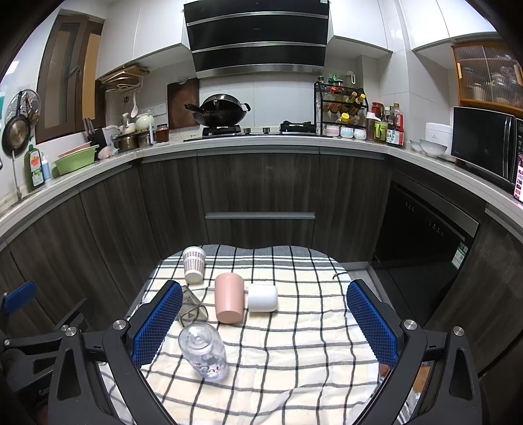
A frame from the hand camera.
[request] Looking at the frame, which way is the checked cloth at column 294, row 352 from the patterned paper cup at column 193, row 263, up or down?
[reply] down
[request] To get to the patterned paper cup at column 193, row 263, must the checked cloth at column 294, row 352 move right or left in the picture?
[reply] left
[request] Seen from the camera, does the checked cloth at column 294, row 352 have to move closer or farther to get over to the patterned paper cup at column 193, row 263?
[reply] farther
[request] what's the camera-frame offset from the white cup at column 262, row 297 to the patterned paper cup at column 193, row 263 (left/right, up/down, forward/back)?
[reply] 19.0 centimetres left; 5.1 centimetres up; 10.5 centimetres forward
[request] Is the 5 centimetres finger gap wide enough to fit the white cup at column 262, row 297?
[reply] no
